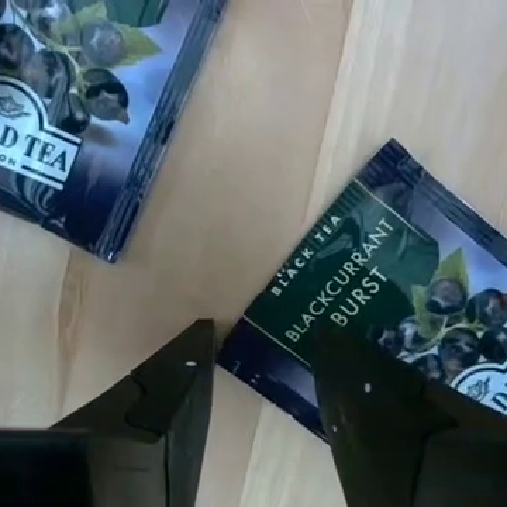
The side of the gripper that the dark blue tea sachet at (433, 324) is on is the right.
